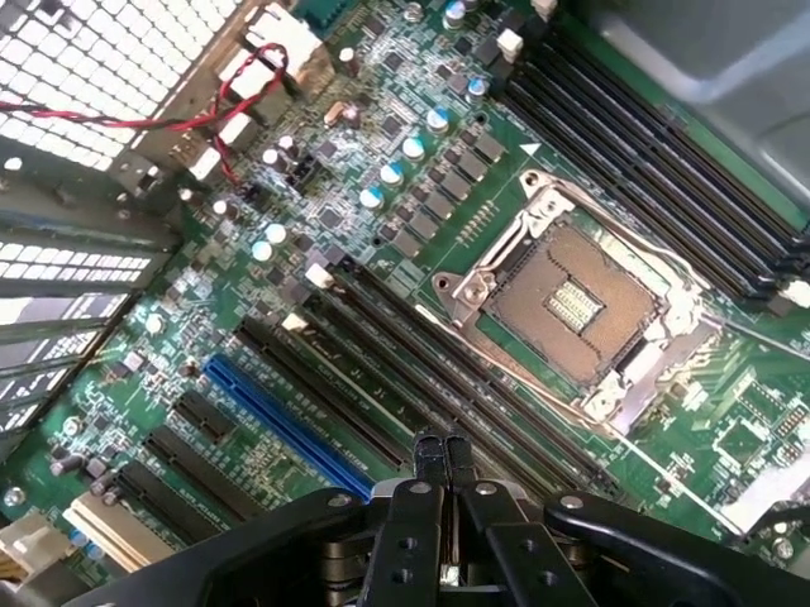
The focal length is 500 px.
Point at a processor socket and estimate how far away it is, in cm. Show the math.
Location: (576, 305)
Opposite edges: (519, 259), (627, 351)
Apparent span = sqrt((627 - 519)^2 + (351 - 259)^2) = 142 px
True span: about 5.8 cm
Distance = focal length * true span / apparent span = 500 * 5.8 / 142 = 20.4 cm
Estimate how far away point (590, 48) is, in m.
0.202
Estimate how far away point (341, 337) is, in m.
0.209
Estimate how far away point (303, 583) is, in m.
0.095
